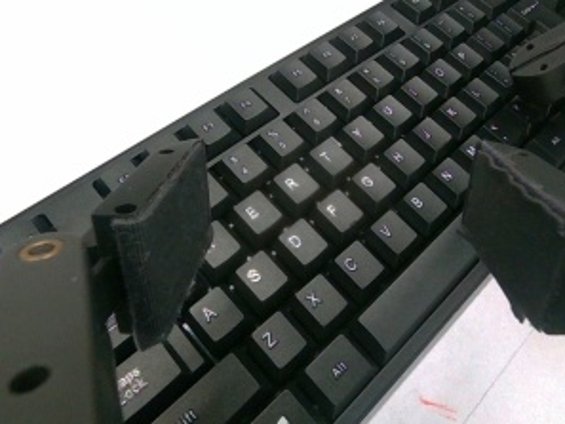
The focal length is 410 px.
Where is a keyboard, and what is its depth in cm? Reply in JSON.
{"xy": [341, 272], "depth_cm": 14.3}
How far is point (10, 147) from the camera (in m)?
0.172
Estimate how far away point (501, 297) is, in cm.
16.5
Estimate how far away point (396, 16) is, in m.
0.212
